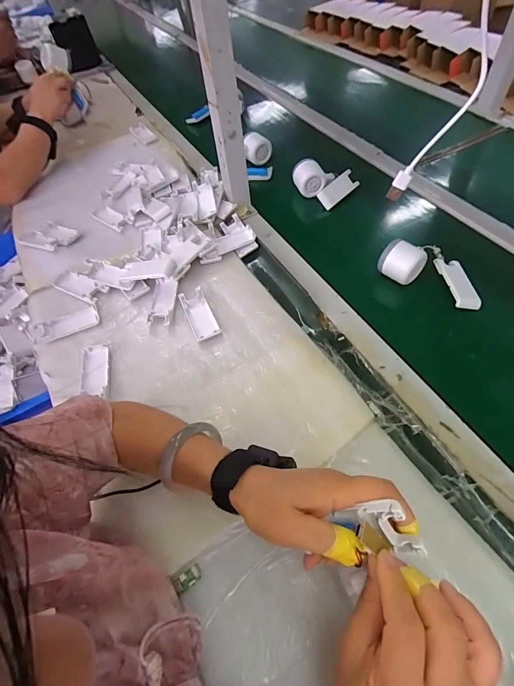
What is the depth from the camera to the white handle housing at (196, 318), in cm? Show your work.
Opposite edges: (181, 293), (204, 341)
Physical span across the line of sight ≈ 8.4 cm
Apparent span = sqrt((204 - 181)^2 + (341 - 293)^2) = 53 px
Focal length ≈ 350 px
Distance = focal length * physical span / apparent span = 350 * 8.4 / 53 = 55.5 cm
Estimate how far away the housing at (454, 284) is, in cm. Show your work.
Opposite edges: (442, 257), (469, 310)
Physical span across the line of sight ≈ 9.3 cm
Apparent span = sqrt((469 - 442)^2 + (310 - 257)^2) = 59 px
Distance = focal length * physical span / apparent span = 350 * 9.3 / 59 = 55.2 cm
